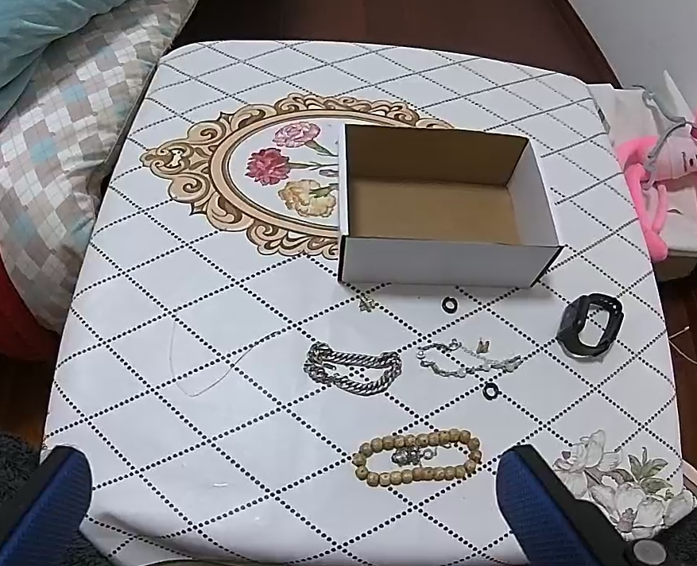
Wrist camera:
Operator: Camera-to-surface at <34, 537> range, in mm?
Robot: 70 mm
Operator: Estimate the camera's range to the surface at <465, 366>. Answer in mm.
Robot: 389 mm
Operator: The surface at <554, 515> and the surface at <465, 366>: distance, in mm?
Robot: 310 mm
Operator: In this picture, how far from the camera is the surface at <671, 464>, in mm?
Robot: 354 mm
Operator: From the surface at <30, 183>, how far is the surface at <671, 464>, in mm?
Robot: 685 mm
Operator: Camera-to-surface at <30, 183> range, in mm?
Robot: 419 mm
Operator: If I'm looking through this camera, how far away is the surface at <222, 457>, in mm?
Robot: 341 mm
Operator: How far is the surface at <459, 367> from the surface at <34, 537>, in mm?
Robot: 353 mm
